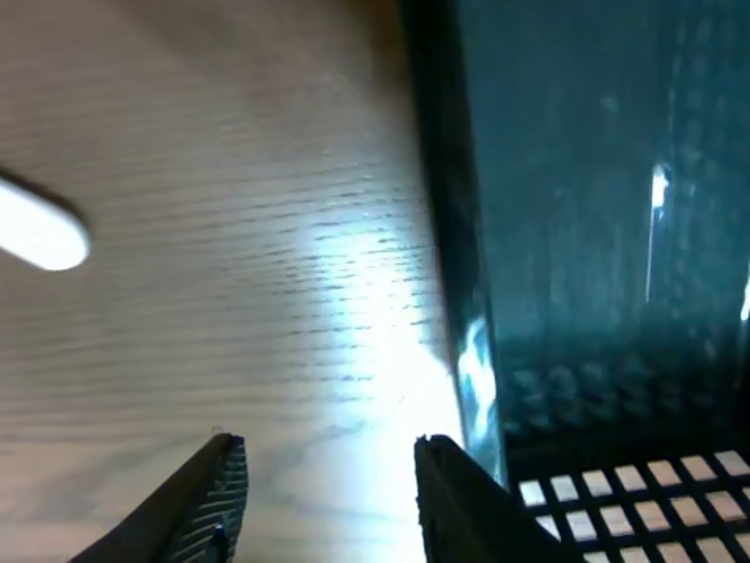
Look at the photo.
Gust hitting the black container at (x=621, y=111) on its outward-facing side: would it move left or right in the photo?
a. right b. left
b

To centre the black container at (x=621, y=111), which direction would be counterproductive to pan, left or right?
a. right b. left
b

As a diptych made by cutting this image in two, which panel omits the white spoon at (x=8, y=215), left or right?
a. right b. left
a

